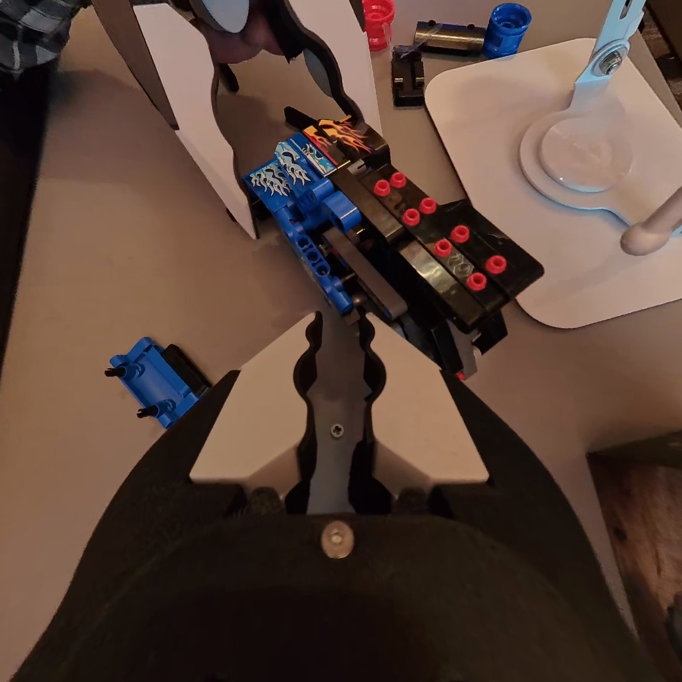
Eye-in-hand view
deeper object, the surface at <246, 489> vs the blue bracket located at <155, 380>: the blue bracket located at <155, 380>
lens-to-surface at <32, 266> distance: 204 millimetres
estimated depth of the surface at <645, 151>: 206 millimetres
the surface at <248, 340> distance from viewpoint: 186 millimetres
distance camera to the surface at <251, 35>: 163 millimetres
